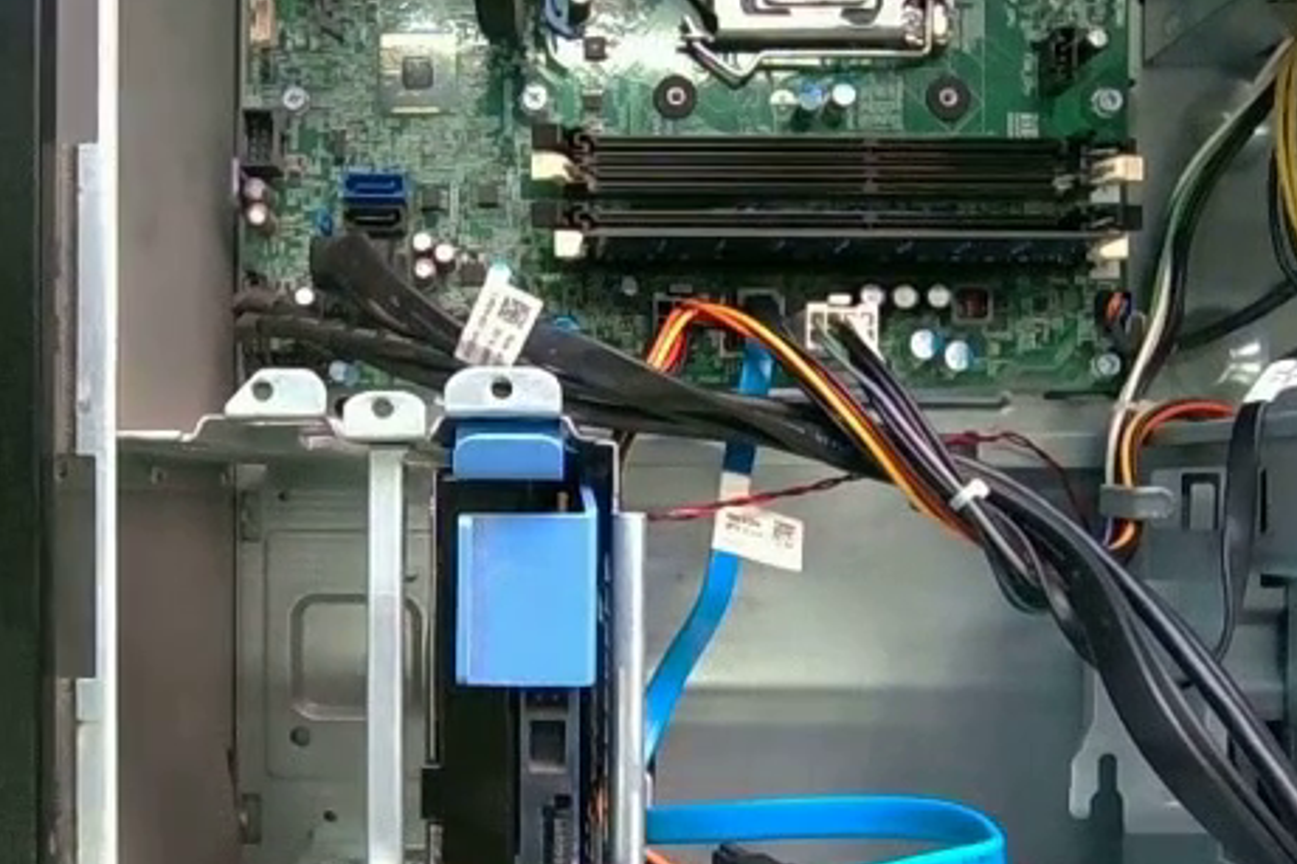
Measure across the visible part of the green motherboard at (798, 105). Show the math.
Physical size ≈ 24.0 cm
Endpoints: (246, 105), (1123, 105)
Apparent size = 1123 - 246 = 877 px
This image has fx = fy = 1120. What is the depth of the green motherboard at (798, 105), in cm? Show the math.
Depth = focal length × physical size / apparent size = 1120 × 24.0 / 877 = 30.6 cm
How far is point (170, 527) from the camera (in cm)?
26.1
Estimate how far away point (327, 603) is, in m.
0.323
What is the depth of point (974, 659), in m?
0.324
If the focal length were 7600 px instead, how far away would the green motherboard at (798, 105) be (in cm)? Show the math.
Depth = focal length × physical size / apparent size = 7600 × 24.0 / 877 = 208.0 cm
